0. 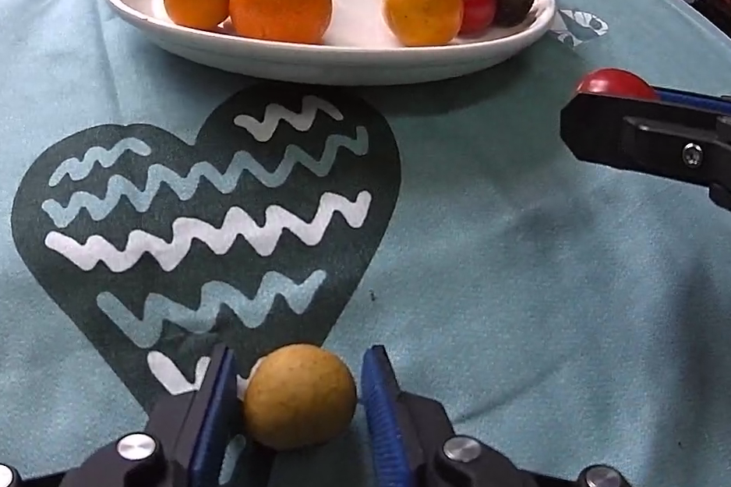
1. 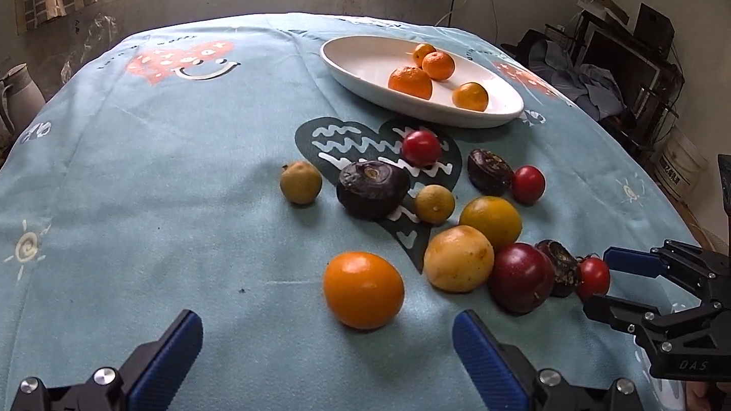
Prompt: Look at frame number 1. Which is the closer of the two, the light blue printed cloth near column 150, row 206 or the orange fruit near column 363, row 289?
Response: Between the light blue printed cloth near column 150, row 206 and the orange fruit near column 363, row 289, the one more in the foreground is the orange fruit.

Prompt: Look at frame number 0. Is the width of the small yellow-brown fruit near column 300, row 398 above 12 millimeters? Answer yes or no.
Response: yes

